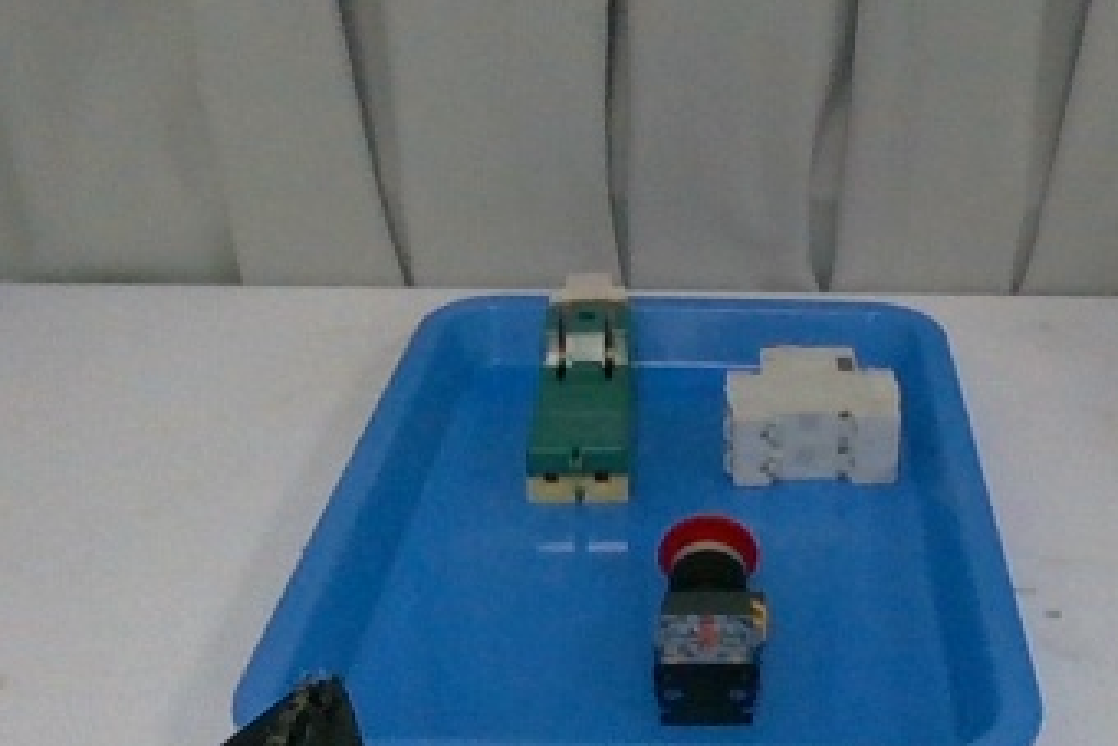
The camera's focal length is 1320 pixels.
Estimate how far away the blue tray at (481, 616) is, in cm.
51.6
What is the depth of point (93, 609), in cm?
52.0
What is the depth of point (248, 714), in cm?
42.6
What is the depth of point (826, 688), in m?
0.487
